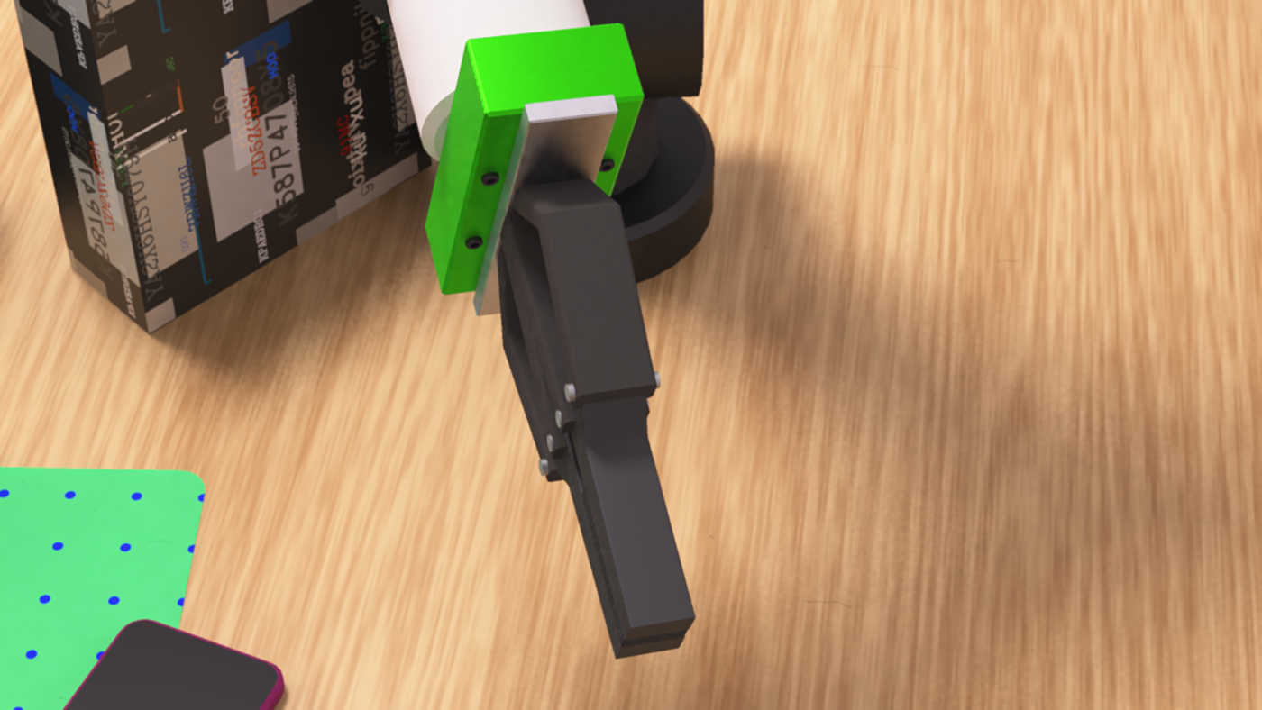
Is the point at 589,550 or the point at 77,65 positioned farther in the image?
the point at 77,65

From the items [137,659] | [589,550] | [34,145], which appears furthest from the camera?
[34,145]

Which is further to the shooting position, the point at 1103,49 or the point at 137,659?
the point at 1103,49

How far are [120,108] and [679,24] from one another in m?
0.226

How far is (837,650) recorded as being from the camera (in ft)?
3.166

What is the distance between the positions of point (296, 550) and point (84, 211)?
183 mm

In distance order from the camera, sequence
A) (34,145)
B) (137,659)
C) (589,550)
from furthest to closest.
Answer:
(34,145), (137,659), (589,550)

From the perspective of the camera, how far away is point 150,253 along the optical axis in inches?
41.61

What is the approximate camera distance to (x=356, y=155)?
111.9cm

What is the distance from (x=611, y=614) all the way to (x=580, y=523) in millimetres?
30

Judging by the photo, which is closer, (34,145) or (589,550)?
(589,550)

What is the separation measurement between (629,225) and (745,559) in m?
0.168

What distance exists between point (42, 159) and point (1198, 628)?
1.849ft

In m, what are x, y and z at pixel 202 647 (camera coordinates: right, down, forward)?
(-0.163, 0.111, 0.955)

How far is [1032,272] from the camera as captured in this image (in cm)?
111.3

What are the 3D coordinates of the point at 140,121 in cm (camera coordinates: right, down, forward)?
(-19.7, -9.4, 101.1)

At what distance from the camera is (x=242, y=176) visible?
1.072m

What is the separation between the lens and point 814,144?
46.19 inches

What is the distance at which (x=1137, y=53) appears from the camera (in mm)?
1221

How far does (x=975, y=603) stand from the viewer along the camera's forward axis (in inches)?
38.64

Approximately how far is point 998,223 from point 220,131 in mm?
350

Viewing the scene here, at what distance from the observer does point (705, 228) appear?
112.4 cm

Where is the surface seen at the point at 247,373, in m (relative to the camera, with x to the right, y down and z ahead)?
(-0.163, 0.008, 1.069)
